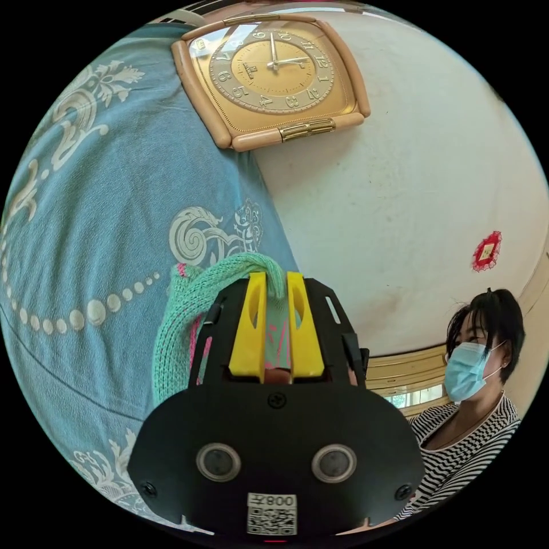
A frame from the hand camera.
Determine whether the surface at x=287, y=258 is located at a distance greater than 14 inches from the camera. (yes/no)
Yes.
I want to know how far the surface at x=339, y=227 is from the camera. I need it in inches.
Approx. 20.7 inches.
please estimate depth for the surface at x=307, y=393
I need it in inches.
Approx. 1.9 inches.
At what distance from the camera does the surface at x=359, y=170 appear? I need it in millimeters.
Approx. 366 millimeters.
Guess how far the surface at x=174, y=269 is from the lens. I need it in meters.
Approx. 0.161 meters.
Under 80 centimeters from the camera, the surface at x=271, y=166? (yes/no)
Yes.
